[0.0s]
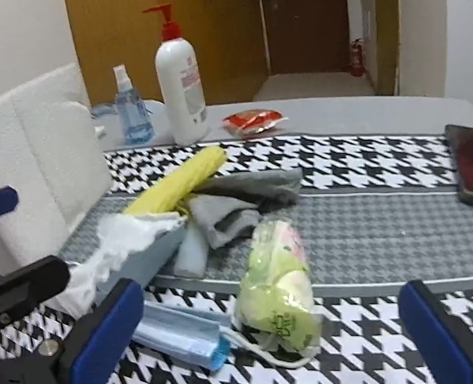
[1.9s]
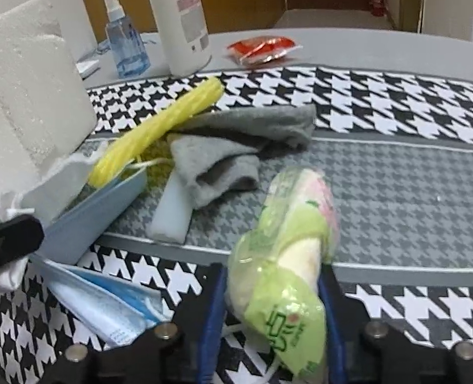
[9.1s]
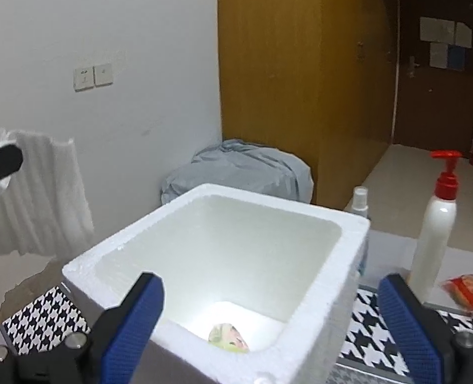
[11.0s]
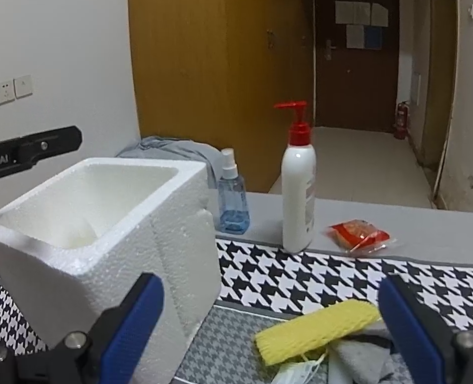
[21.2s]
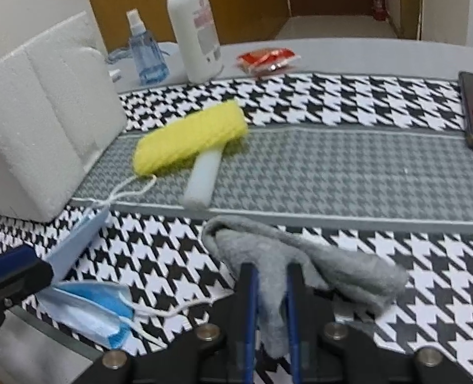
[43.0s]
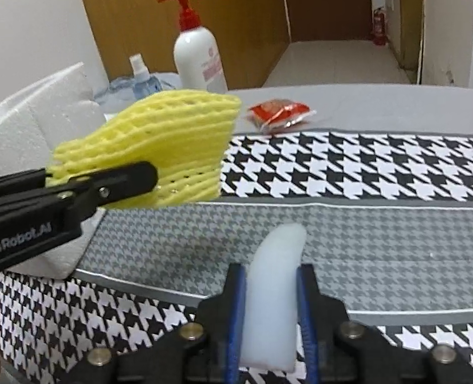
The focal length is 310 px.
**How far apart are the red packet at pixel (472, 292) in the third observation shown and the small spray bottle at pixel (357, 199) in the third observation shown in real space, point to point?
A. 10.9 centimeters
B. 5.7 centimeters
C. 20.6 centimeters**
C

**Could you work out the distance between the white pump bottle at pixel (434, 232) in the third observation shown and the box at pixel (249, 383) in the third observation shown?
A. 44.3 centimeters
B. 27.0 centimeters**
B

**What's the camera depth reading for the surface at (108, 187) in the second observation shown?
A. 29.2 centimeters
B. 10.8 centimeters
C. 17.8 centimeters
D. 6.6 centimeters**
C

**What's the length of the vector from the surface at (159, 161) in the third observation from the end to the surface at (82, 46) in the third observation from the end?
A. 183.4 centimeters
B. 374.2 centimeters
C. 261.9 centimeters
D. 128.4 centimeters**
D

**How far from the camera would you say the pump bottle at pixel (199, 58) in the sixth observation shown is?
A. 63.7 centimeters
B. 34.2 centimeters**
B

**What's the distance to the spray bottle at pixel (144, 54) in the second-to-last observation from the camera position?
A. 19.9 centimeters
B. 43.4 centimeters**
B

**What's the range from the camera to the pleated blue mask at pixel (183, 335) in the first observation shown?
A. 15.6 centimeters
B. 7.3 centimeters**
A

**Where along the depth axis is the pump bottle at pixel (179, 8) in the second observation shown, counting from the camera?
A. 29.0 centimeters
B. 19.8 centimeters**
A

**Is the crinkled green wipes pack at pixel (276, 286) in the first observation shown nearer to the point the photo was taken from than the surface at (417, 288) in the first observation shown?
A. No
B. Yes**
A

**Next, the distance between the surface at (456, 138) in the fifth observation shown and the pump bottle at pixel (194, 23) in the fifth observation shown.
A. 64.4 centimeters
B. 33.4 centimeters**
B

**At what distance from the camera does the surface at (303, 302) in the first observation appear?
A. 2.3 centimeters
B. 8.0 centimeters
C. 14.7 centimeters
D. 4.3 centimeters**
C

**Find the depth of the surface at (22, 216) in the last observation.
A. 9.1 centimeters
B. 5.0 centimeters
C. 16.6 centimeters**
A

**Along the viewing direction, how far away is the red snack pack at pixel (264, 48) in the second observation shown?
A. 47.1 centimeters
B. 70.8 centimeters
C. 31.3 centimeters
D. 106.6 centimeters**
C

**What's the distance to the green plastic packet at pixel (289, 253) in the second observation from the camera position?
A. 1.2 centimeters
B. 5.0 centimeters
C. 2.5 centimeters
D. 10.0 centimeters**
D

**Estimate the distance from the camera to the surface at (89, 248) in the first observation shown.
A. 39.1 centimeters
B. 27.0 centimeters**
B

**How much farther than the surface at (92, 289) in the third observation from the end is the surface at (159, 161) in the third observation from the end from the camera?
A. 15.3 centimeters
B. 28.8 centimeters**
A

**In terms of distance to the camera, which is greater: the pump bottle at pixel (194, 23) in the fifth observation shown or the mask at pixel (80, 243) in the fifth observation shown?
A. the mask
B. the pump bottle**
B

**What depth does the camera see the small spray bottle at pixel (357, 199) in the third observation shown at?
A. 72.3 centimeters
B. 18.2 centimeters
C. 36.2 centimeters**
C

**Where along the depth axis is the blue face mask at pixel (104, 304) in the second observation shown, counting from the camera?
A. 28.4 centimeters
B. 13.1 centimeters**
B

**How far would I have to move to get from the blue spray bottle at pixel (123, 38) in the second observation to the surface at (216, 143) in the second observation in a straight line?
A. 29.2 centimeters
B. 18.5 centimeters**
A

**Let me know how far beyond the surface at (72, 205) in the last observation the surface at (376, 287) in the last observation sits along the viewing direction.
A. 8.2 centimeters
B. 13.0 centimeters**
A

